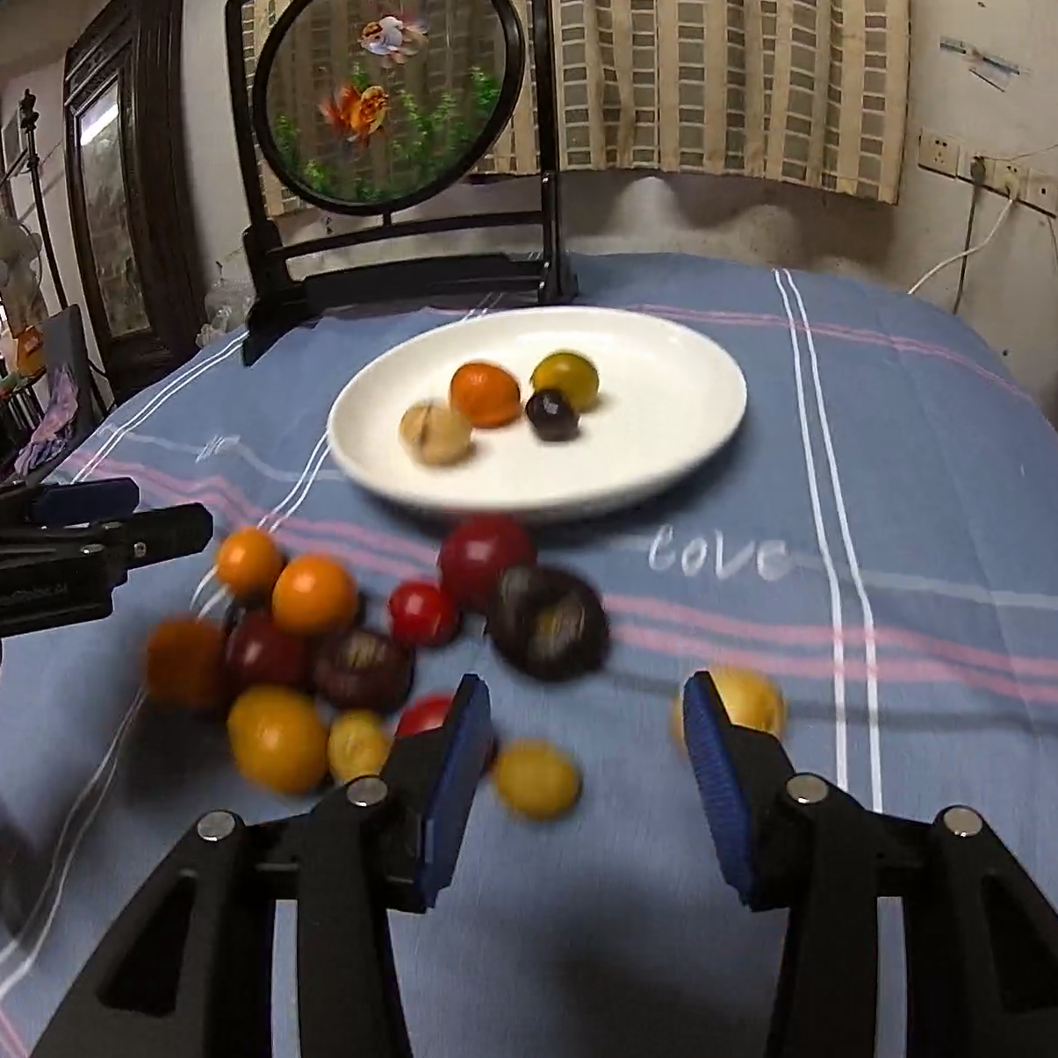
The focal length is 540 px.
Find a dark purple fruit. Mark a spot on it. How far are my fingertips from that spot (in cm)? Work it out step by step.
Where the fingertips would meet: at (594, 700), depth ≈ 12.9 cm
Dark purple fruit: at (550, 412), depth ≈ 29.9 cm
Ahead = object depth - fingertip depth = 29.9 - 12.9 = 17.0 cm
Right of the fingertips ≈ -2.3 cm
Down from the fingertips ≈ -11.5 cm
Distance = sqrt(ahead^2 + right^2 + down^2) = sqrt(17.0^2 + (-2.3)^2 + (-11.5)^2) = 20.7 cm
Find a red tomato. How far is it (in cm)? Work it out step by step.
Position in the image: (423, 614)
Edges: (423, 581), (423, 646)
Apparent size = 646 - 581 = 65 px
Actual size ≈ 2.6 cm
Depth = focal length * actual size / apparent size = 540 * 2.6 / 65 = 21.6 cm
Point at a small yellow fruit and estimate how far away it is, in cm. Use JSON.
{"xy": [536, 780], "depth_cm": 15.6}
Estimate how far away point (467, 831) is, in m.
0.162
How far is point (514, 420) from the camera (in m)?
0.334
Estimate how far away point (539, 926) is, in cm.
13.8
